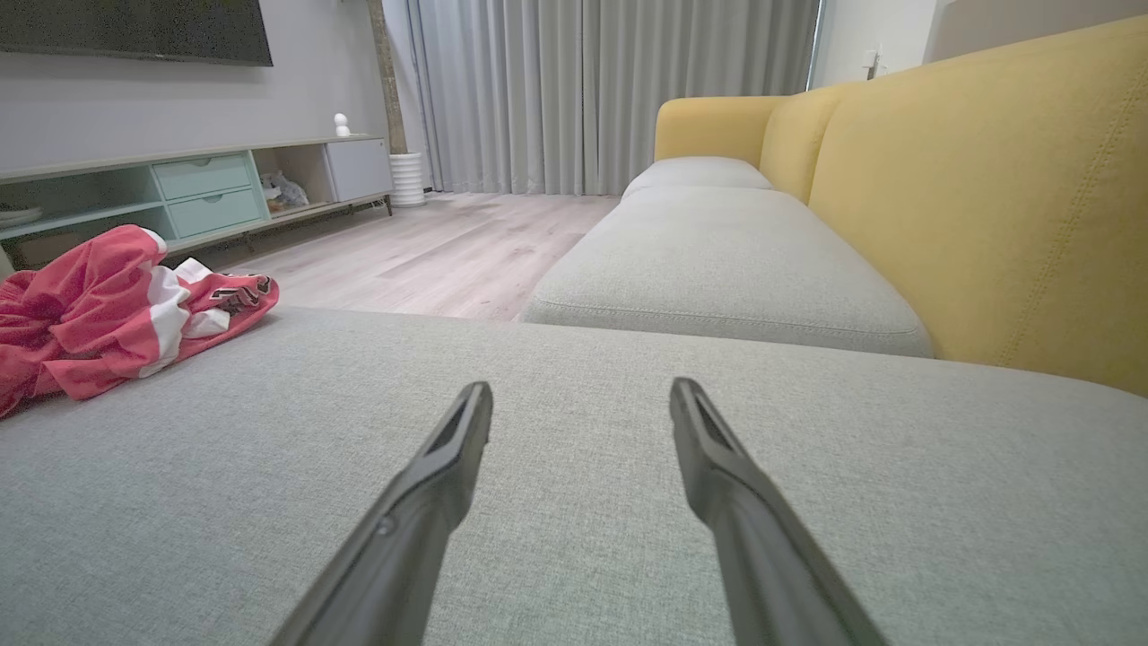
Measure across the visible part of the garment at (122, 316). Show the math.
Real span ≈ 12.3 cm
Edge pixels: (89, 240), (149, 375)
Span in the image = √((149 − 89)² + (375 − 240)²) = 148 px
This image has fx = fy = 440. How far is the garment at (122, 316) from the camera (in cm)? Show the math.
Distance from the camera = focal length × real span / span in the image = 440 × 12.3 / 148 = 36.6 cm
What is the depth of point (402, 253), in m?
2.142
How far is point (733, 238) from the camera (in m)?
0.768
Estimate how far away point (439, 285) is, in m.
1.719
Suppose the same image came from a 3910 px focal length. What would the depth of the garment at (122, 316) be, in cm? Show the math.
Distance from the camera = focal length × real span / span in the image = 3910 × 12.3 / 148 = 325.0 cm
